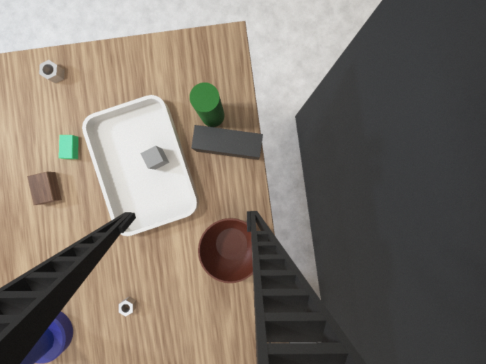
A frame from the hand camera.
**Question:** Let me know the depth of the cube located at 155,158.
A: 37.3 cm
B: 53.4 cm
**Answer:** A

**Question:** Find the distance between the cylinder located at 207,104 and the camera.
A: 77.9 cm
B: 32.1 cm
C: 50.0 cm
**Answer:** B

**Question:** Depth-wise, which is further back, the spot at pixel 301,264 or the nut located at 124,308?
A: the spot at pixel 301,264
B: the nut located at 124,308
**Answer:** A

